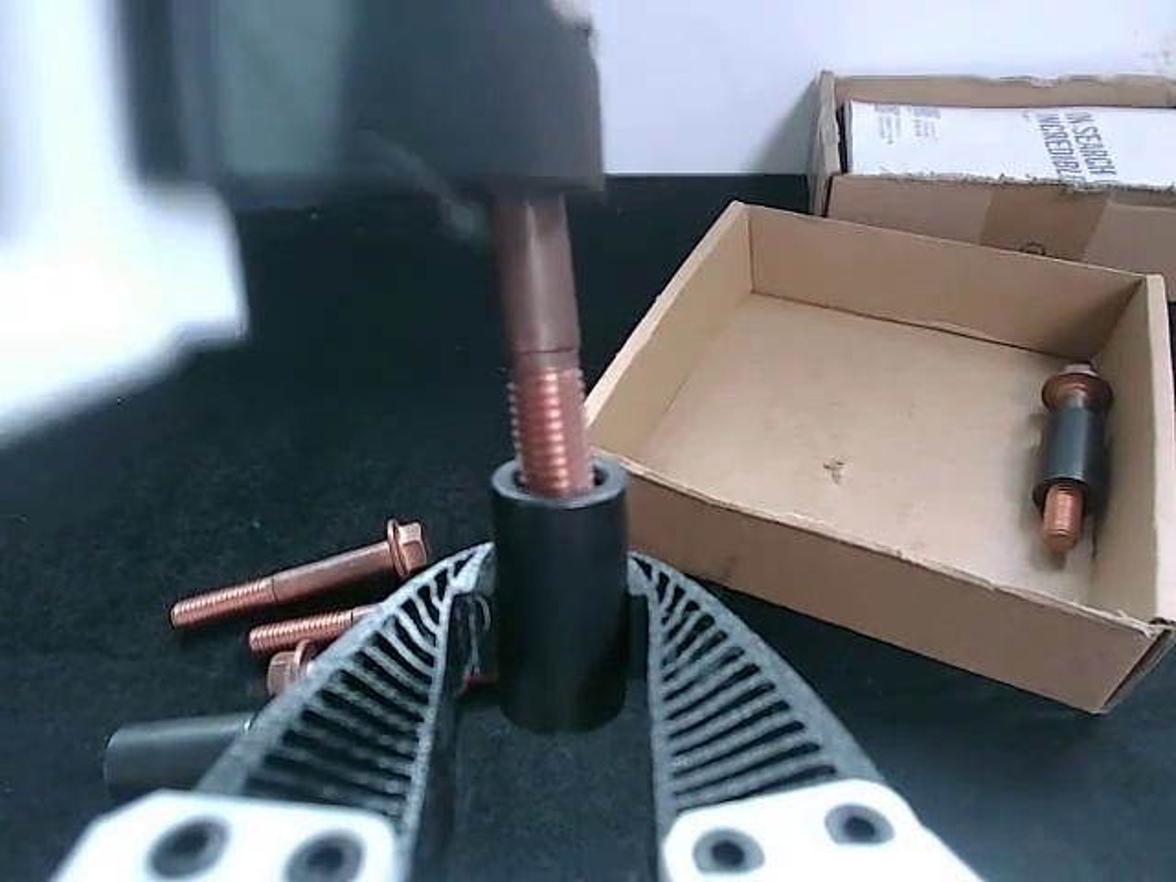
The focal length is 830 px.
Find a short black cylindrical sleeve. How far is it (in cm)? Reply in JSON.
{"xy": [559, 598], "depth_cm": 11.0}
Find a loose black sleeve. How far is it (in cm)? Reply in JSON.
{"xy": [177, 752], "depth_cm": 21.0}
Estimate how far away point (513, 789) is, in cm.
21.9
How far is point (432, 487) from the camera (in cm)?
29.2
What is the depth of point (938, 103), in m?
0.394
